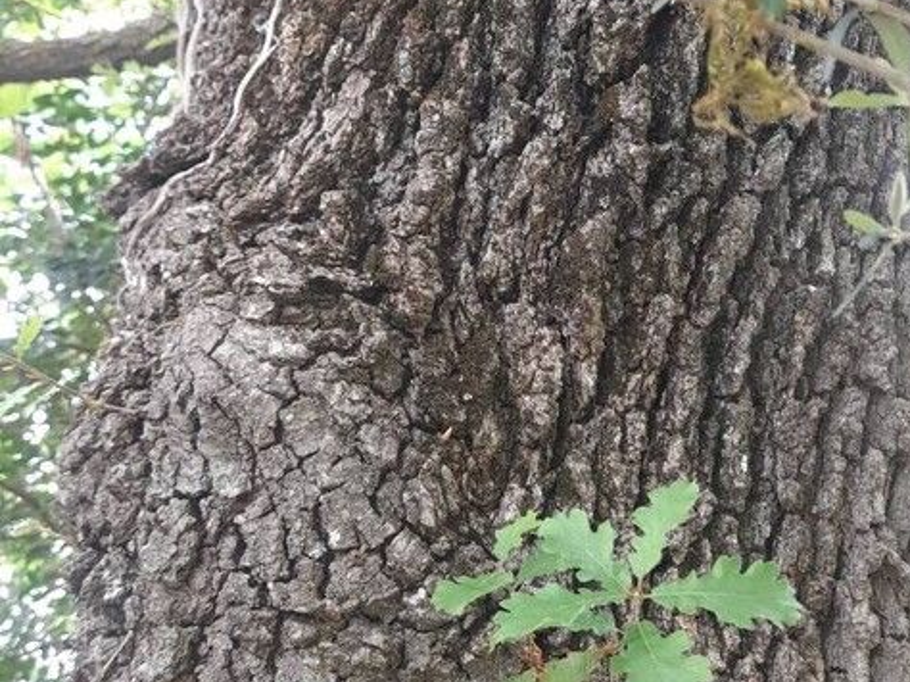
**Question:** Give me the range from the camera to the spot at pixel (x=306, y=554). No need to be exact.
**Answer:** 0.96 m

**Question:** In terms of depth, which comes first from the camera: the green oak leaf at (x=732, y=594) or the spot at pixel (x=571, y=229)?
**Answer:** The green oak leaf at (x=732, y=594)

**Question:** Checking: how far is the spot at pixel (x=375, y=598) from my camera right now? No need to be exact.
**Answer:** 0.95 m

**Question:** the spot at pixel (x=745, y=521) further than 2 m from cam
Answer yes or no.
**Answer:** No

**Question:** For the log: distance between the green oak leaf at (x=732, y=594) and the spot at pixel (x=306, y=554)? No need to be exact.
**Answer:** 0.26 m

